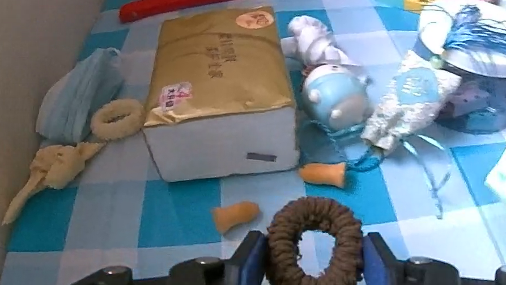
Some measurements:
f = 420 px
1. What's the distance from my viewpoint to the orange foam earplug located at <227, 217>?
25.7 cm.
2. will need to grip the tissue pack located at <221, 101>, how wide is it
9.5 cm.
